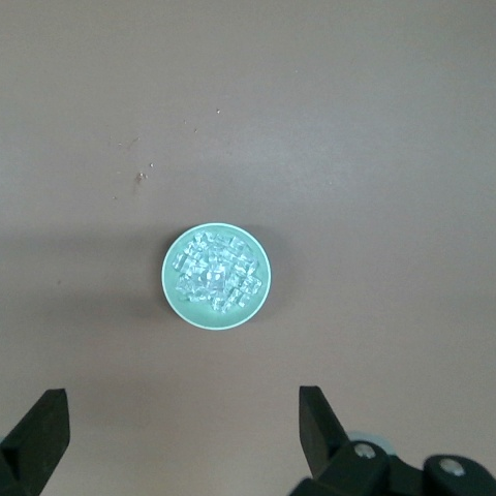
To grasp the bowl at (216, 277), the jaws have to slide right.
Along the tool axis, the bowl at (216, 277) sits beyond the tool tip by 35.4 centimeters.
